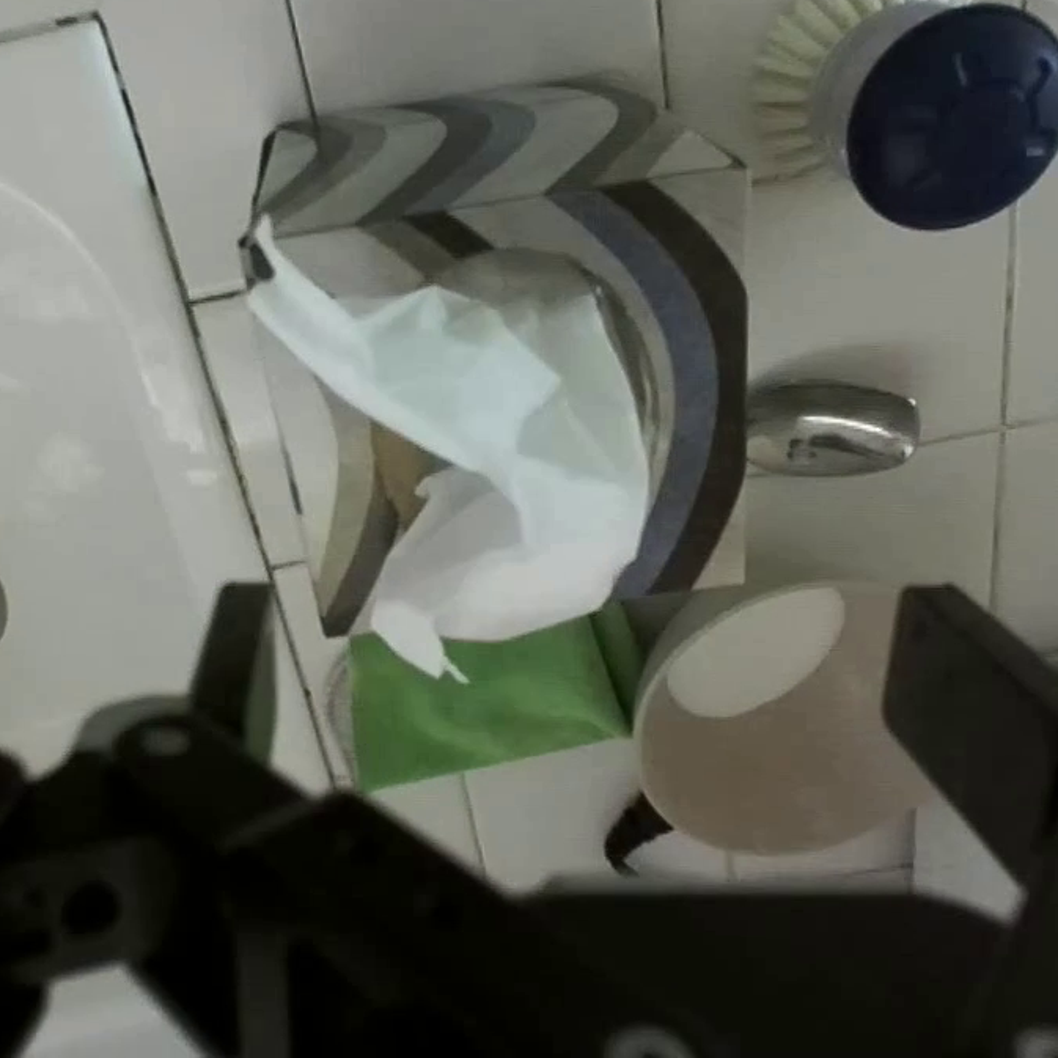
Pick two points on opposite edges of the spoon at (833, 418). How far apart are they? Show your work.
Real size ≈ 3.4 cm
Edge pixels: (833, 381), (833, 477)
Size in the image = 477 − 381 = 96 px
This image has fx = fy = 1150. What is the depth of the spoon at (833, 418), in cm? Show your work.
Distance from the camera = focal length × real size / size in the image = 1150 × 3.4 / 96 = 40.7 cm
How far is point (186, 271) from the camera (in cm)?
39.2
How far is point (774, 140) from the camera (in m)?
0.371
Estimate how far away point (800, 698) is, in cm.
46.4
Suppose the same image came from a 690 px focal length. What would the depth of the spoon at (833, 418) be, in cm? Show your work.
Distance from the camera = focal length × real size / size in the image = 690 × 3.4 / 96 = 24.4 cm
